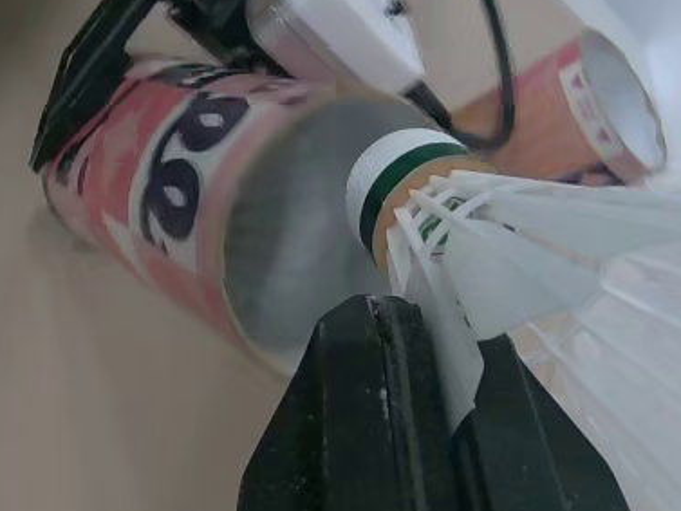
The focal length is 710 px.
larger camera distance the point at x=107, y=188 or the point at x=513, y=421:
the point at x=107, y=188
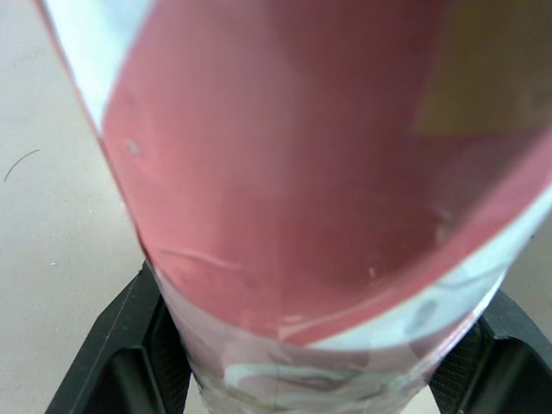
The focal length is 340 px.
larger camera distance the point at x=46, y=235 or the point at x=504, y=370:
the point at x=46, y=235
